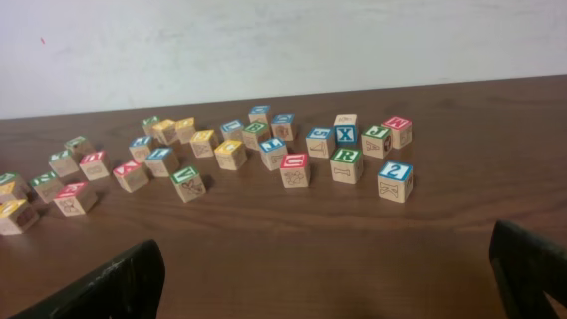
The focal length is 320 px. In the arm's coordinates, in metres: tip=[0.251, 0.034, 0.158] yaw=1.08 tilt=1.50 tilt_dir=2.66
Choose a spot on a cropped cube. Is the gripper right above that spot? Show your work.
Cropped cube: at (397, 123)
Going straight down, the gripper lands: below the image
Offset right in the image ≈ 0.090 m
Offset up in the image ≈ 0.321 m
Image right, in the arm's axes = (cos(yaw), sin(yaw)) = (cos(1.08), sin(1.08)) = (0.471, 0.882)
Image up, in the arm's axes = (-sin(yaw), cos(yaw)) = (-0.882, 0.471)
Move = offset right · image right + offset up · image up = 0.090 · (0.471, 0.882) + 0.321 · (-0.882, 0.471) = (-0.241, 0.231) m
Goal = tip + move = (0.251, 0.034) + (-0.241, 0.231) = (0.010, 0.265) m
Distance to move = √((-0.241)² + 0.231²) = 0.334 m
Lined up (within 0.02 m)? 0.334 ≥ 0.02, so no
